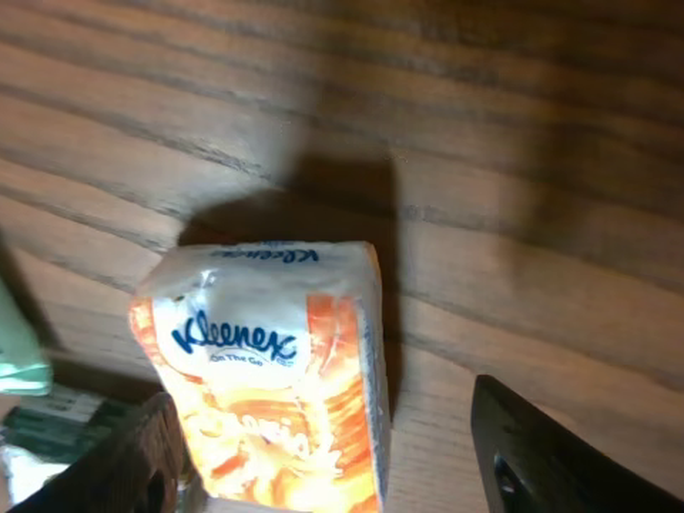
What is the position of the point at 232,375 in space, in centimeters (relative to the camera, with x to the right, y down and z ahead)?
(-2.4, 2.6, 9.8)

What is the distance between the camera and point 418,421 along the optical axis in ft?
0.47

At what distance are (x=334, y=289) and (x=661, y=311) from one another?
0.268 ft

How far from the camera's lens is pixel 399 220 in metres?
0.11

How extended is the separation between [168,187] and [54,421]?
9.1cm

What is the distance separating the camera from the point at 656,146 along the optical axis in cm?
9.6

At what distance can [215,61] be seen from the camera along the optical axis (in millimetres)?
95

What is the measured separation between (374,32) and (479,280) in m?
0.06

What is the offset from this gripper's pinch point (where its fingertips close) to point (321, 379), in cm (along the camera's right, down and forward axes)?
(0.2, -0.9, 0.2)

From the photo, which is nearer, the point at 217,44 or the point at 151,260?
the point at 217,44

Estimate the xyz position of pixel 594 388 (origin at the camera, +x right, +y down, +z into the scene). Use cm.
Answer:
(6.9, 3.6, 13.0)

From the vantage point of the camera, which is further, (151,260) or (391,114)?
(151,260)

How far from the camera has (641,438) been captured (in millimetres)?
138

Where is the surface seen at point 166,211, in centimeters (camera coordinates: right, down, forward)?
(-4.4, -1.1, 11.4)

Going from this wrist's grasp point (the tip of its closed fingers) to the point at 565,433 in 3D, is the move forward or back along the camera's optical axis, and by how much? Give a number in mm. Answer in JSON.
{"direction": "back", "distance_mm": 23}

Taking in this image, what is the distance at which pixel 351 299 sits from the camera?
9.4 centimetres

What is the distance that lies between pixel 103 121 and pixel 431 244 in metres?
0.08

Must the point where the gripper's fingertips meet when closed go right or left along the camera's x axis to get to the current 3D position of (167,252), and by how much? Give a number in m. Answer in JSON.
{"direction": "left", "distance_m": 0.038}

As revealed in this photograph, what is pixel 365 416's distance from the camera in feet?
0.34

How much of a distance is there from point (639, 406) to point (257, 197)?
0.12 m

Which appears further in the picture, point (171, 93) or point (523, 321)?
point (523, 321)

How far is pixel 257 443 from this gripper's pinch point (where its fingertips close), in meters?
0.02

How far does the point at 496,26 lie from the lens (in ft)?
0.29

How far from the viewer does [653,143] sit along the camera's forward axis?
0.10m

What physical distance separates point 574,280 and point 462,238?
0.096ft
